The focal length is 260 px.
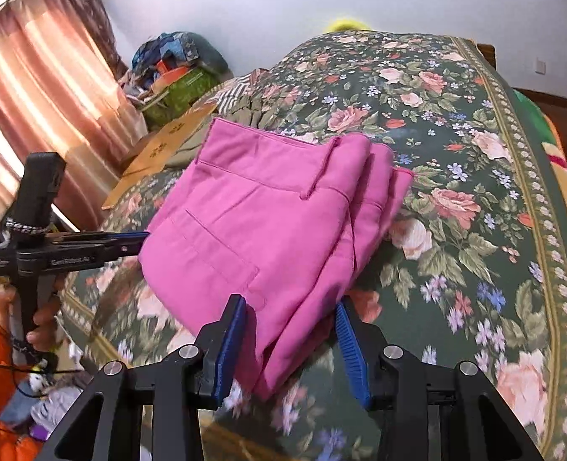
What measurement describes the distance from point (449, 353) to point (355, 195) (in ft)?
0.34

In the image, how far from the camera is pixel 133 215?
41.0cm

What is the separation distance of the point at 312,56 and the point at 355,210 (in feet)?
2.30

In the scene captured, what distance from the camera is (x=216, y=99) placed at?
3.464ft

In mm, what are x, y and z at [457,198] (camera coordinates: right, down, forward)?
(157, -30, 195)

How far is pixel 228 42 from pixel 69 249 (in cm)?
186.7

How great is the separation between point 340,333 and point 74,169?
6.156 ft

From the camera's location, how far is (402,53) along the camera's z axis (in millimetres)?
415

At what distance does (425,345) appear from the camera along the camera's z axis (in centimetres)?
11.3

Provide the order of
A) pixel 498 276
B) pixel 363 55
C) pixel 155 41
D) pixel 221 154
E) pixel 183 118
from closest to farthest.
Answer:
pixel 498 276 < pixel 221 154 < pixel 363 55 < pixel 183 118 < pixel 155 41

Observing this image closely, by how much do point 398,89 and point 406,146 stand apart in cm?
13.8

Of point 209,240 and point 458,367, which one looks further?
point 209,240

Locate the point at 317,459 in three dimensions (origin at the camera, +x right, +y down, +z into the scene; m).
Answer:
(0.014, 0.100, 0.080)

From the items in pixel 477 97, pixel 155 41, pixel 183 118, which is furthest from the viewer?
pixel 155 41

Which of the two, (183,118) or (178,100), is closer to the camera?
(183,118)

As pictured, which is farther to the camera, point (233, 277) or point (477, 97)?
point (477, 97)

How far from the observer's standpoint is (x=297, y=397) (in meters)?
0.10

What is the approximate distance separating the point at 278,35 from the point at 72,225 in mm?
1841

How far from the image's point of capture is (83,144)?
1.29 metres

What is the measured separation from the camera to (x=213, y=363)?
0.232 ft

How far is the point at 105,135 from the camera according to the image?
144.7 centimetres

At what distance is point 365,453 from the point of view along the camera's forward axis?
80 mm

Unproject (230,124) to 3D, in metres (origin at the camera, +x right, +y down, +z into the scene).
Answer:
(-0.048, -0.095, 0.217)
